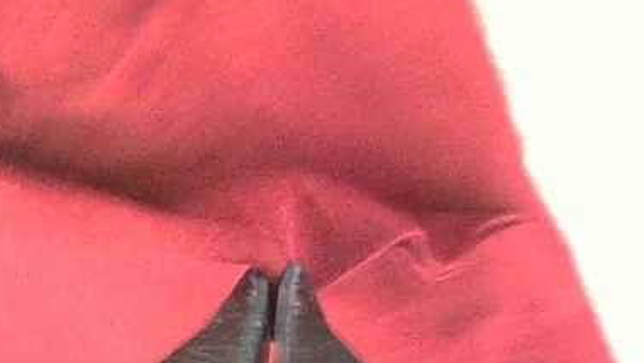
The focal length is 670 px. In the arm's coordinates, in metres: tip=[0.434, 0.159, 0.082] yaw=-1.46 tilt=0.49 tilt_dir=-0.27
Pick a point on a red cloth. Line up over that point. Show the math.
Red cloth: at (160, 38)
Spot straight below the gripper: (245, 177)
Gap right in the picture ~ -0.021 m
Gap up in the picture ~ 0.044 m
Picture right, in the arm's axes = (cos(yaw), sin(yaw)) = (cos(-1.46), sin(-1.46)) = (0.111, -0.994)
Picture up, in the arm's axes = (-sin(yaw), cos(yaw)) = (0.994, 0.111)
Move = gap right * picture right + gap up * picture up = -0.021 * (0.111, -0.994) + 0.044 * (0.994, 0.111) = (0.041, 0.026) m
Goal = tip + move = (0.434, 0.159) + (0.041, 0.026) = (0.475, 0.185) m
Length of the move = sqrt(0.041**2 + 0.026**2) = 0.049 m
Lined up to begin with (within 0.02 m)? 0.049 >= 0.02, so no
